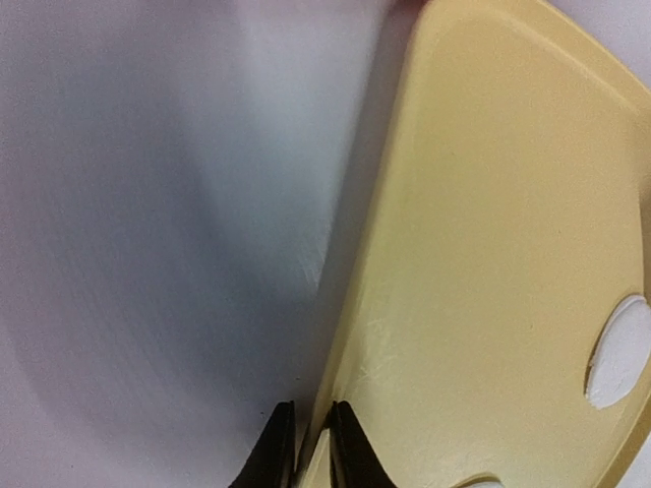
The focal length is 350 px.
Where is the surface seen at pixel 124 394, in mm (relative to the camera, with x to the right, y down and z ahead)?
(-60, 49, 89)

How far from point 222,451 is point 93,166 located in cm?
9.5

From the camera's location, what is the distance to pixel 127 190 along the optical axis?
8.1 cm

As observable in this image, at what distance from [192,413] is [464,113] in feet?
0.39

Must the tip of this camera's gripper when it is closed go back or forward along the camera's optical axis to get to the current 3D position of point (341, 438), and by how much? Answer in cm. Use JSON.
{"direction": "back", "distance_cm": 2.1}

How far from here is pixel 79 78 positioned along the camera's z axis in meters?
0.07

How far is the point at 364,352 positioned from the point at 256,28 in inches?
3.69

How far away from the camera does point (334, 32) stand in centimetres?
8.2

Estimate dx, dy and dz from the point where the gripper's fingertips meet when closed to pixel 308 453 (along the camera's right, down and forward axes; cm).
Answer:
(-0.3, 1.6, 0.1)

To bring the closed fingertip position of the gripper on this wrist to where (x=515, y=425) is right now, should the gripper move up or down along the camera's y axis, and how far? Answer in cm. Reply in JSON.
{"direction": "down", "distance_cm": 2.3}

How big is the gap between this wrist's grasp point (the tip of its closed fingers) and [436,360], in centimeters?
3.9

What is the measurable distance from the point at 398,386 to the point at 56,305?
0.11m

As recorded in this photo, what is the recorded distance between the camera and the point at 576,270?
0.334 feet

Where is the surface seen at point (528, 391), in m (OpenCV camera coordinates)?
(0.081, 0.059, 0.107)

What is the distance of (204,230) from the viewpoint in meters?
0.09

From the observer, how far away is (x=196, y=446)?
0.09 meters

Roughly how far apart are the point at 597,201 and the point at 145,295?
0.508 ft

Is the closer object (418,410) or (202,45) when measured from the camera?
(202,45)

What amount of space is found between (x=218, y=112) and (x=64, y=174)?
4.7cm

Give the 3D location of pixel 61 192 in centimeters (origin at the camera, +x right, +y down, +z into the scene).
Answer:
(-7.1, -1.3, 7.8)

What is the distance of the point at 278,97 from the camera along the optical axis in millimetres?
83

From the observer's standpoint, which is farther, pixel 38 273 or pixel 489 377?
pixel 489 377

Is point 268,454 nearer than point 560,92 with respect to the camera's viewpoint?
Yes

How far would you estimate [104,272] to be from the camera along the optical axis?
83 millimetres

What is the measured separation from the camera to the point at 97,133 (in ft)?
0.26
